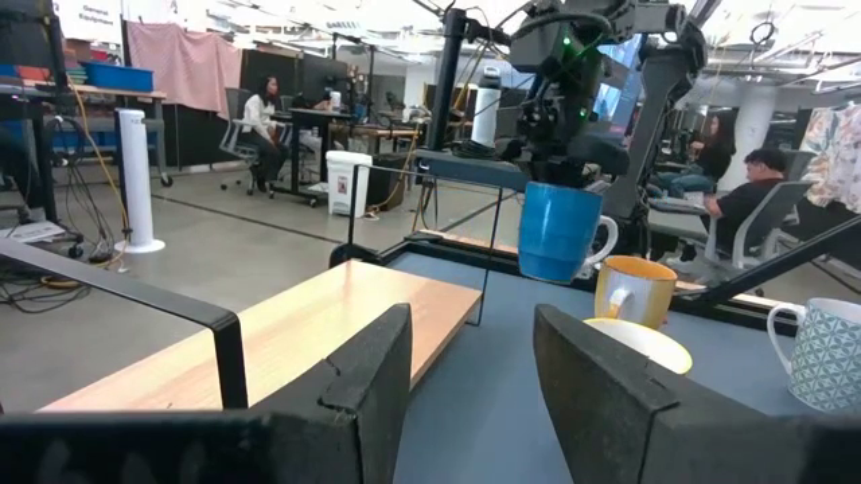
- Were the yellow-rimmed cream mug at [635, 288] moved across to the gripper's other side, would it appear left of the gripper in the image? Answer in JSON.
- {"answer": "yes"}
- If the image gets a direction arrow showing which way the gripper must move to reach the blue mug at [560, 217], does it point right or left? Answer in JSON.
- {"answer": "right"}
